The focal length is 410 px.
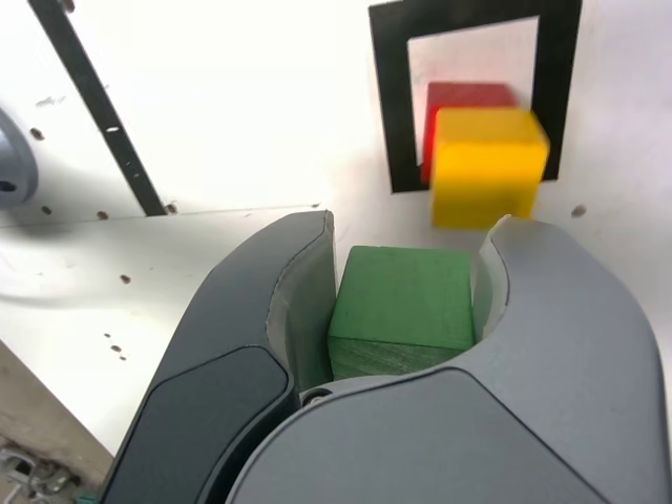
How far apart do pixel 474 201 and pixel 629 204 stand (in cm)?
13.6

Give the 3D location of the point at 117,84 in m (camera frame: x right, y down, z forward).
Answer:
(-0.134, -0.105, 0.253)

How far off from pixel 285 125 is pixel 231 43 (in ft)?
0.172

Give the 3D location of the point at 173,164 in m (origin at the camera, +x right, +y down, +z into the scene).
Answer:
(-0.109, -0.061, 0.281)

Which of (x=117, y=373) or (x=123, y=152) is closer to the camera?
(x=123, y=152)

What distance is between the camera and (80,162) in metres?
0.294

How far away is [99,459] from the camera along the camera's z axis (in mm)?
2667

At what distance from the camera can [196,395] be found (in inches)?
2.71

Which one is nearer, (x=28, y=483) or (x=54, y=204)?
(x=54, y=204)

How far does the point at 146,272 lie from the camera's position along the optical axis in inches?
13.92

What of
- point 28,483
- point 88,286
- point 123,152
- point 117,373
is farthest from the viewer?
point 28,483

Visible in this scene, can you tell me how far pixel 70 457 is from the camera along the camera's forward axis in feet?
8.873

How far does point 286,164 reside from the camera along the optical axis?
265 millimetres

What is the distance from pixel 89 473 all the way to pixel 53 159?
3.320 metres

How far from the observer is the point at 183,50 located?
23.3 centimetres

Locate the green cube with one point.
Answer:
(401, 305)

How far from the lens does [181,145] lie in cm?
27.0

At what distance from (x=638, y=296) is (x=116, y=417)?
0.595 m
